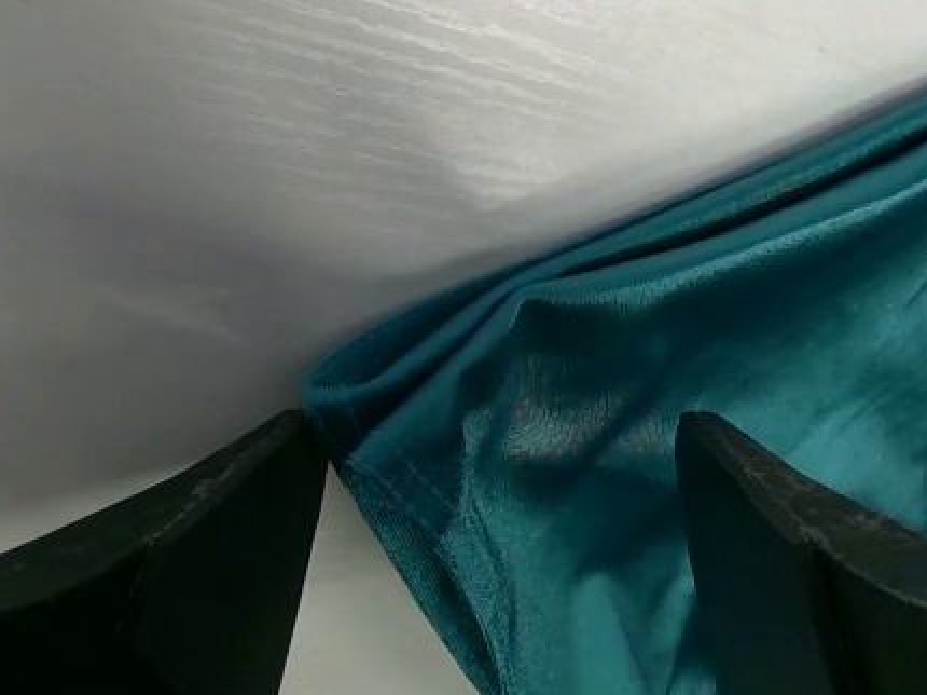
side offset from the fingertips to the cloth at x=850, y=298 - 8cm to the right
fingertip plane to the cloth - 5cm
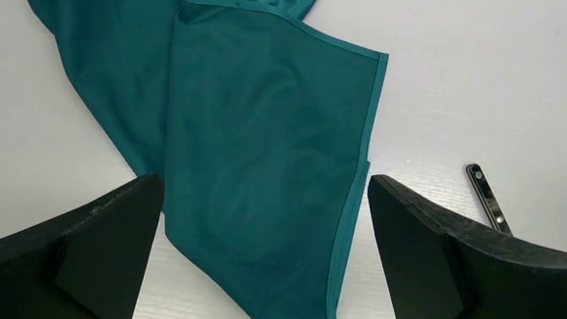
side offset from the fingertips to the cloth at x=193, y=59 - 8cm to the left
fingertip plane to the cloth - 21cm
